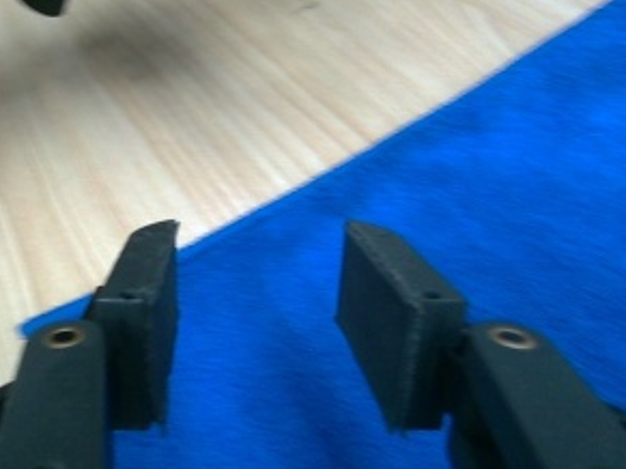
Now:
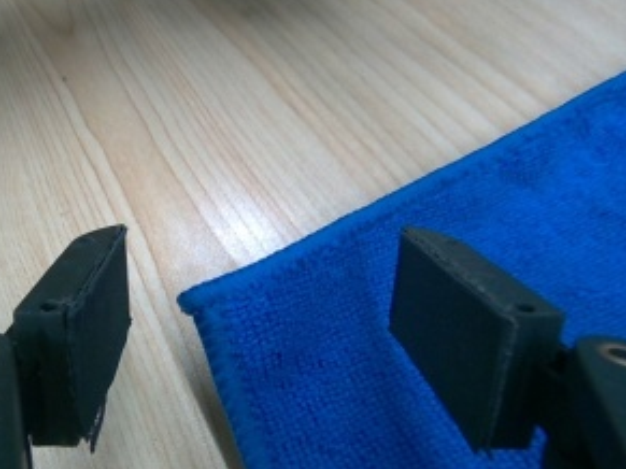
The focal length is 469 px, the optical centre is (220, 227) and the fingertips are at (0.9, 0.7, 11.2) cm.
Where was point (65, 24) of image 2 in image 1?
out of view
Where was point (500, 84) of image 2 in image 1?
[336, 128]
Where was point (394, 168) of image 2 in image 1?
[238, 207]
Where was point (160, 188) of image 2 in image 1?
[48, 236]
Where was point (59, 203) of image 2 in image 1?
out of view
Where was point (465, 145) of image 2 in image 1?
[298, 182]
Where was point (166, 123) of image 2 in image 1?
[59, 180]
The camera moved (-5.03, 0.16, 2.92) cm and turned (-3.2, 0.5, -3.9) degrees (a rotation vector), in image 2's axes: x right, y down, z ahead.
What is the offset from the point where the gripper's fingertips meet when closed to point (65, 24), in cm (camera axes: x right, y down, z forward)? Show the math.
Same point in image 1: out of view, so can't triangulate
Estimated depth: about 20.8 cm
Right of the camera = (x - centre x) * depth / focal length = (65 - 220) * 20.8 / 469 = -6.9 cm
Down from the camera = (y - centre y) * depth / focal length = (24 - 227) * 20.8 / 469 = -9.0 cm
From the fingertips = (right, down, depth) - fingertips = (-6.9, -9.0, 20.8) - (0.9, 0.7, 11.2) = (-7.8, -9.7, 9.6) cm
Between the fingers? no
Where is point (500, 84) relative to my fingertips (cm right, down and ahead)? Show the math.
Same point in image 1: (336, 128)
Lens distortion: small
With the camera's turn undone = (336, 128) rotated by (3.2, -0.5, 3.9) degrees = (341, 109)
Parallax in x = 341 - 500 = -159 px
Pixels from centre = 341 - 220 = 121 px
Depth = (focal length * move right - pixels from centre * move ahead) / parallax = (469 * (-5.03) - 121 * 2.92) / (-159) = (-2359.07 - 353.32) / (-159) = -2712.39 / (-159) = 17.1 cm
Right of the camera = (x - centre x) * depth / focal length = (500 - 220) * 17.1 / 469 = 10.2 cm
Down from the camera = (y - centre y) * depth / focal length = (84 - 227) * 17.1 / 469 = -5.2 cm
From the fingertips = (right, down, depth) - fingertips = (10.2, -5.2, 17.1) - (0.9, 0.7, 11.2) = (9.3, -5.9, 5.9) cm
Between the fingers? no
